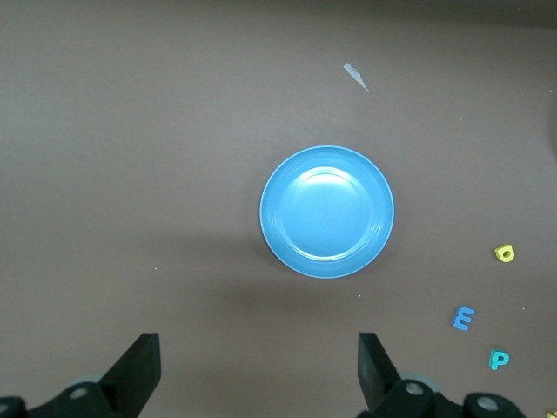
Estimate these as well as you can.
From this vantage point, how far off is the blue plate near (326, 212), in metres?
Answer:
0.517
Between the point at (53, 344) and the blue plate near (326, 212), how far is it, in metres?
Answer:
0.494
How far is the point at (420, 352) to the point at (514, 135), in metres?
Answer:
0.370
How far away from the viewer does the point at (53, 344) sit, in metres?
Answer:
0.548
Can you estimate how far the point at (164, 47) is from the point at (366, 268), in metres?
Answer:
0.459
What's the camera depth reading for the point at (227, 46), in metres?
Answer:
0.502
